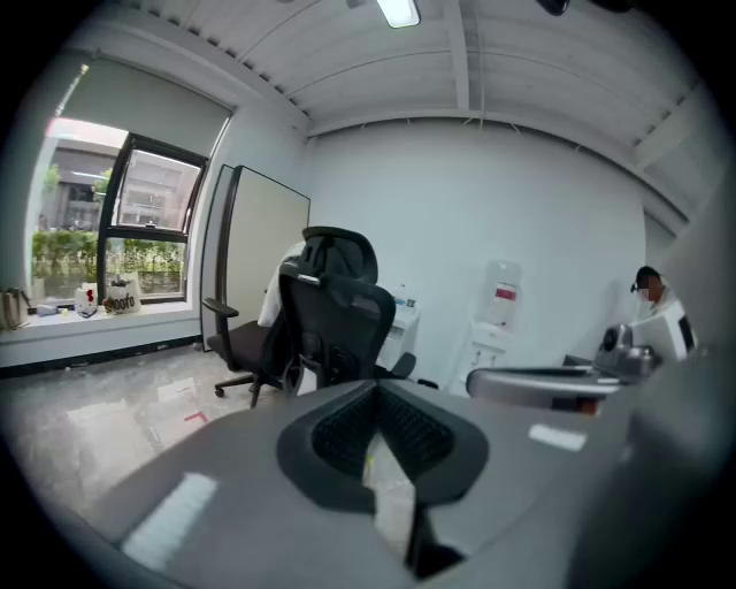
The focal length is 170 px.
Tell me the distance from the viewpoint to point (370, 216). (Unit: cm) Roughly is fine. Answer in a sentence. Point (370, 216) sits 157 centimeters from the camera.
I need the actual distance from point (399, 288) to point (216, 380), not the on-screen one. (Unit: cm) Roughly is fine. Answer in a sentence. The direct distance between point (399, 288) and point (216, 380) works out to 171 centimeters.
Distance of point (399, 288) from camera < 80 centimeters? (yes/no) No
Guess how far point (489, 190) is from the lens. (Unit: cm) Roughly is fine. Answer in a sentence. The depth of point (489, 190) is 119 centimeters.
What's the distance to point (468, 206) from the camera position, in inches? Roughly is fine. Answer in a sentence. From where the picture was taken, point (468, 206) is about 50 inches away.
